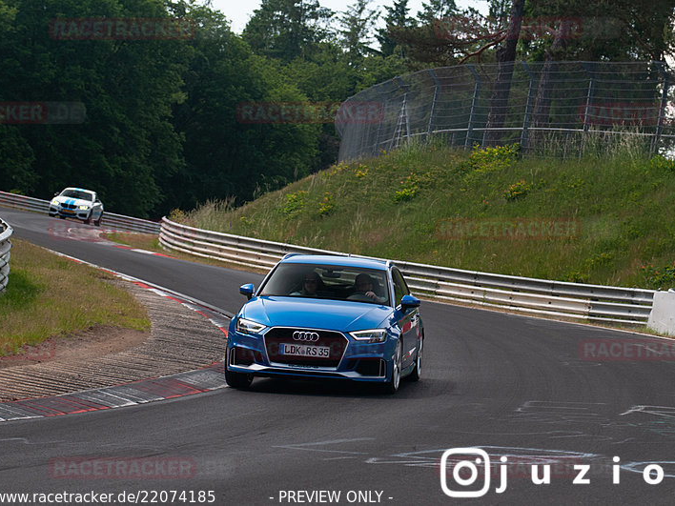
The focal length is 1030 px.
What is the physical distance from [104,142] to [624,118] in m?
46.0

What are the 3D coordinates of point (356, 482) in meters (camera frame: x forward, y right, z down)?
(6.54, 0.12, 1.46)

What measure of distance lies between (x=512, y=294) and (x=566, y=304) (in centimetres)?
161

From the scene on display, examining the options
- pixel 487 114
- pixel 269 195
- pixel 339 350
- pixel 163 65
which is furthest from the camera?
pixel 163 65

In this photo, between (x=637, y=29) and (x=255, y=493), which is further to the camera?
(x=637, y=29)

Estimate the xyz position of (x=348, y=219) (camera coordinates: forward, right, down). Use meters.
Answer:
(36.44, 0.39, -1.19)

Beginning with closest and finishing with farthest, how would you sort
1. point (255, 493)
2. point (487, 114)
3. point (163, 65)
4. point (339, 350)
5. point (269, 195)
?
point (255, 493)
point (339, 350)
point (487, 114)
point (269, 195)
point (163, 65)

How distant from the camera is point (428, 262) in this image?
31581 mm

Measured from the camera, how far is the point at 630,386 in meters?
12.4

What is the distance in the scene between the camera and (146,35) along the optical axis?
71040mm

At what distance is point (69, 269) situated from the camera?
2132cm

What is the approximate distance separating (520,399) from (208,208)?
30.2 m

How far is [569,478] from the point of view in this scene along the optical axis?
6.95 meters

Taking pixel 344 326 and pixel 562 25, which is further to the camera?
pixel 562 25

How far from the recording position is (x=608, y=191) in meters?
32.0

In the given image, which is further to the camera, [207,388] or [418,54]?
[418,54]

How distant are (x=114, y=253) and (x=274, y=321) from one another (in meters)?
20.1

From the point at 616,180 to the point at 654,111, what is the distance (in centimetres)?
243

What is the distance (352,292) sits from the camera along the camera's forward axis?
1181 cm

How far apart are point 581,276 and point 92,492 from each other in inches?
923

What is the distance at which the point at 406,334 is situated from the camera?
38.0 ft

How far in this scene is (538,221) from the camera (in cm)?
3174

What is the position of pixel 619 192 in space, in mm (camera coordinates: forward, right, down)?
(31792, 8721, -1889)
